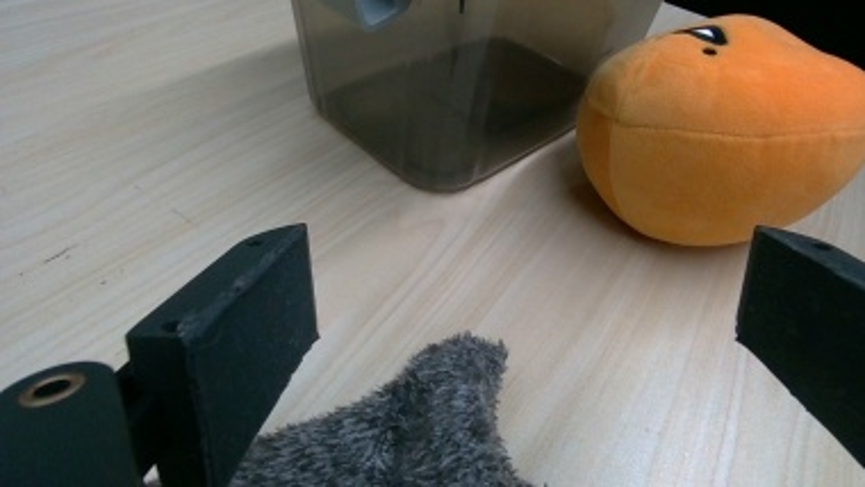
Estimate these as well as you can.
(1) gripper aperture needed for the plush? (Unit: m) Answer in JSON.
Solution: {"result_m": 0.119}
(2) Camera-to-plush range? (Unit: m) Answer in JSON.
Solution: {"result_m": 0.196}
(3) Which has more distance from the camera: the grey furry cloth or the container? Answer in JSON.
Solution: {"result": "container"}
